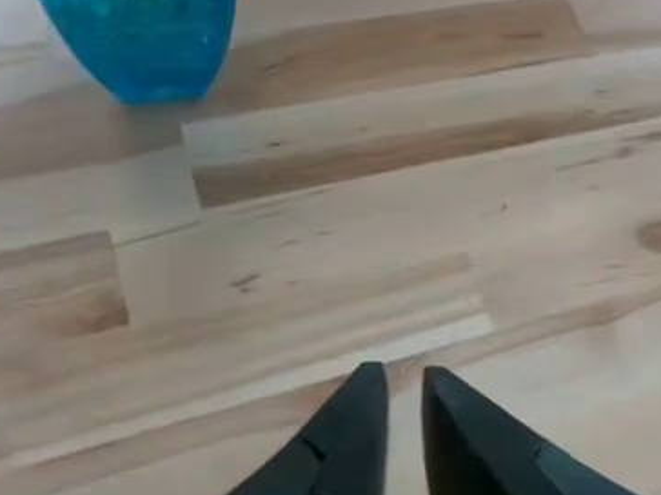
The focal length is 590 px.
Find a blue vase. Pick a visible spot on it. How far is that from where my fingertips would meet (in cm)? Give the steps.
Where the fingertips would meet: pixel (411, 395), depth ~ 11.0 cm
Blue vase: pixel (140, 13), depth ~ 18.8 cm
Forward = object depth - fingertip depth = 18.8 - 11.0 = 7.8 cm
Right of the fingertips ~ -7.9 cm
Down from the fingertips ~ -10.9 cm
Distance = sqrt(forward**2 + right**2 + down**2) = sqrt(7.8**2 + (-7.9)**2 + (-10.9)**2) = 15.6 cm
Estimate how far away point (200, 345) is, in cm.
24.3
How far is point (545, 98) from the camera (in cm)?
30.9
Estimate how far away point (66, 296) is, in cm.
23.9
